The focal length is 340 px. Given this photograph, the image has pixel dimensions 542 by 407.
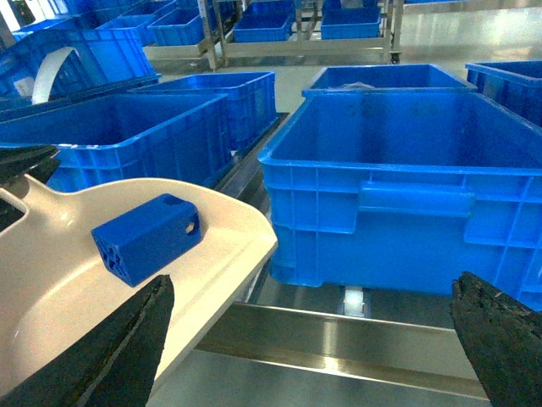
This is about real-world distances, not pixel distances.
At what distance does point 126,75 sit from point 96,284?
39.10 inches

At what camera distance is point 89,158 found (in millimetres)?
440

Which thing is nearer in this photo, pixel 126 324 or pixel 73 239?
pixel 126 324

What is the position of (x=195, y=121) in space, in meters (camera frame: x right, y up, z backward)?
(-0.154, 0.168, -0.639)

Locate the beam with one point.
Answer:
(340,340)

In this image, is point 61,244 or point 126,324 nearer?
point 126,324

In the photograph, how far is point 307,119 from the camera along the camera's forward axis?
0.620 meters

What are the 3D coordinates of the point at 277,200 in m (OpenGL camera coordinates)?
(0.001, 0.011, -0.368)

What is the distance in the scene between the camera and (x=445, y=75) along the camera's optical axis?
2.764ft

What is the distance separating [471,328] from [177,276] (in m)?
0.250

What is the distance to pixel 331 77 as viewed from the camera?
1.031 metres

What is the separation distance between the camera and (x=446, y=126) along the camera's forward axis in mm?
679

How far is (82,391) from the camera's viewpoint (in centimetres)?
6.2

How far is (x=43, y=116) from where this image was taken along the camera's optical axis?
671mm

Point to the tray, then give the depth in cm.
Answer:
[59, 279], 29.4 cm

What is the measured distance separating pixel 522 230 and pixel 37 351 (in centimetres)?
42.4

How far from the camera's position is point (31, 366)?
0.232 meters

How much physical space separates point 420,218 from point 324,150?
436mm

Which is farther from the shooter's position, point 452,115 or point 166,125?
point 452,115
